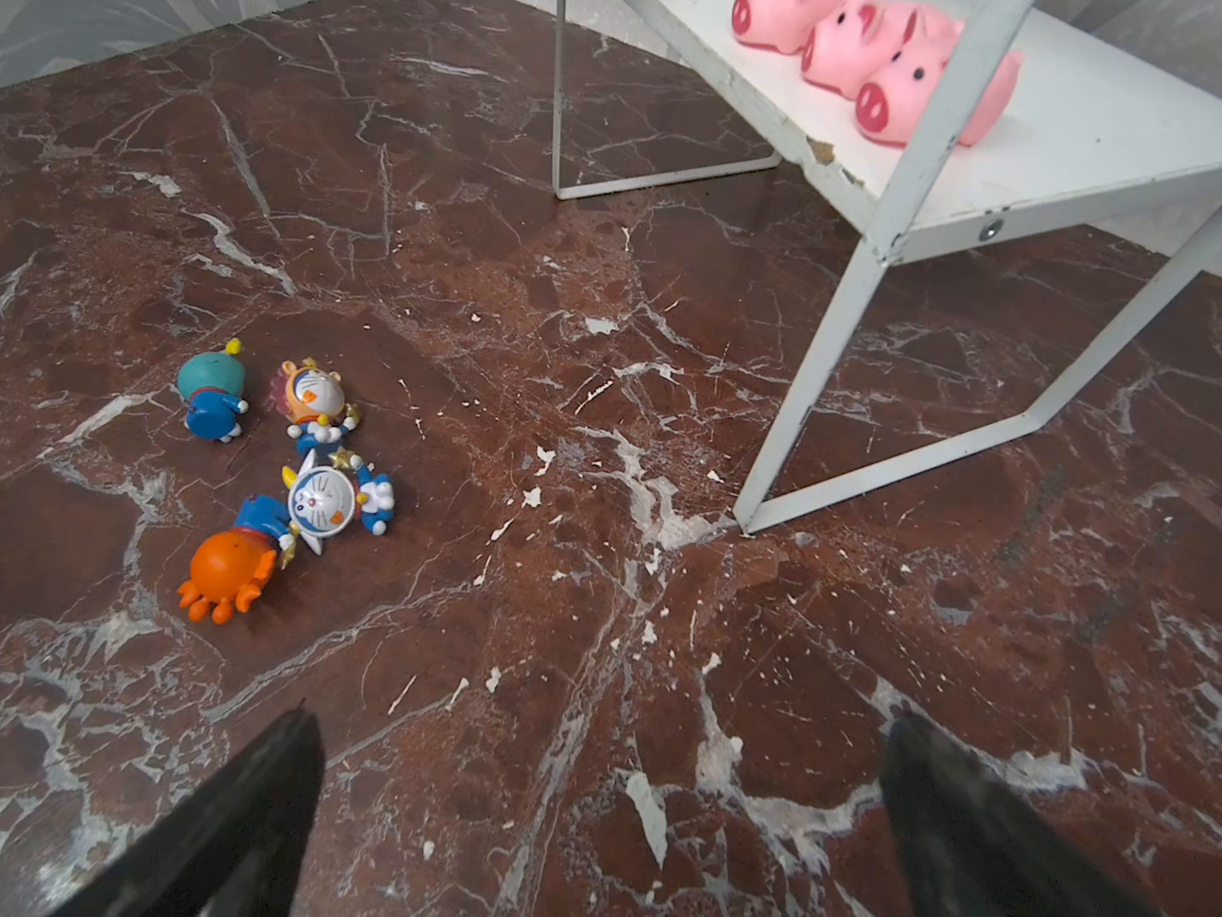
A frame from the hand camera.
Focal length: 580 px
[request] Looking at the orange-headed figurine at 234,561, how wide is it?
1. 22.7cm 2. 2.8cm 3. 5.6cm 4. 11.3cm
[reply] 2.
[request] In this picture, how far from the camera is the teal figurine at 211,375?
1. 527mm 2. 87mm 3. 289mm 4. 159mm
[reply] 3.
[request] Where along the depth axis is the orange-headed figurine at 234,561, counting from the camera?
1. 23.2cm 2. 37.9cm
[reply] 1.
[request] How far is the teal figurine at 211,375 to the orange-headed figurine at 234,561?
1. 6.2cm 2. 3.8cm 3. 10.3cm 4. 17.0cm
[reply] 3.
